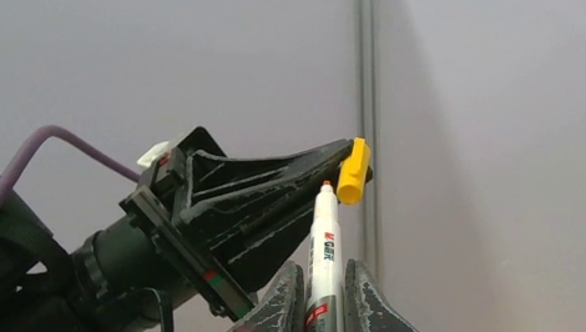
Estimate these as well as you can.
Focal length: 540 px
3D dist the point at 254,260 to the point at 388,191:
0.77 m
distance from camera to the point at 141,69:
0.76 m
more distant of the point at 547,48 / the point at 254,260:
The point at 547,48
range offset the point at 388,191 behind the point at 16,55:
0.33 m
estimated depth of the point at 432,14:
0.91 m
the point at 579,110 distance from viewpoint:
0.72 m
